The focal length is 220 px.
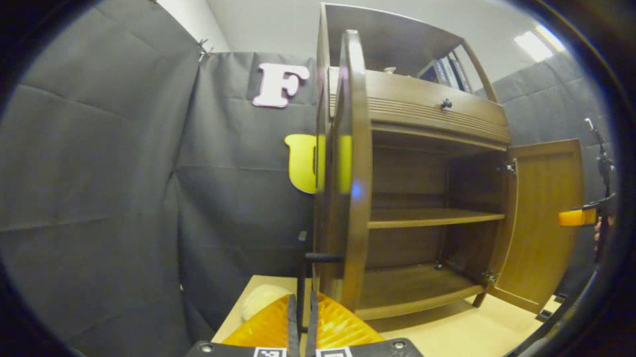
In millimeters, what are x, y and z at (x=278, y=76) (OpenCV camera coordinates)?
(-202, -642, 1013)

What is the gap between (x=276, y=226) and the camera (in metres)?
0.924

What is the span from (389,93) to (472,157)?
19.78 inches

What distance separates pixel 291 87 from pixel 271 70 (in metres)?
0.176

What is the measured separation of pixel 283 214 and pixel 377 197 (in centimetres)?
43.1

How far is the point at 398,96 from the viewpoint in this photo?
1.385 ft

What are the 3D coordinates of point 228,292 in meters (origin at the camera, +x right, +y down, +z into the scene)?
(-0.424, 0.626, 0.807)

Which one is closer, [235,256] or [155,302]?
[155,302]

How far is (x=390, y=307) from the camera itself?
0.414 metres

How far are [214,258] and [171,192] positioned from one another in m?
0.390

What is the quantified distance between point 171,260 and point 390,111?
3.059ft

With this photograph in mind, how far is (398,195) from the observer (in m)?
0.799

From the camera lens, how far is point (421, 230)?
817 millimetres

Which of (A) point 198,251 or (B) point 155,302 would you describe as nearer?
(B) point 155,302

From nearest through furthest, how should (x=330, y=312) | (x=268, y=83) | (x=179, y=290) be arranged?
(x=330, y=312), (x=179, y=290), (x=268, y=83)

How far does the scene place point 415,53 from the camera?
0.703 meters

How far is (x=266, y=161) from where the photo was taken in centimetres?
95.1

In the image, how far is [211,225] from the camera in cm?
82.6

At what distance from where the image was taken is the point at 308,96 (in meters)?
1.038

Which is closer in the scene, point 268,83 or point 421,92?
point 421,92

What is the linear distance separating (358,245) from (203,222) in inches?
34.21

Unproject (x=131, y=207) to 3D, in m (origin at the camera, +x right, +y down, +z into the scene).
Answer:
(-0.610, 0.100, 0.483)

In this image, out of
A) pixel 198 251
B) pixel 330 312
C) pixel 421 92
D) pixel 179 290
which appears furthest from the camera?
pixel 198 251
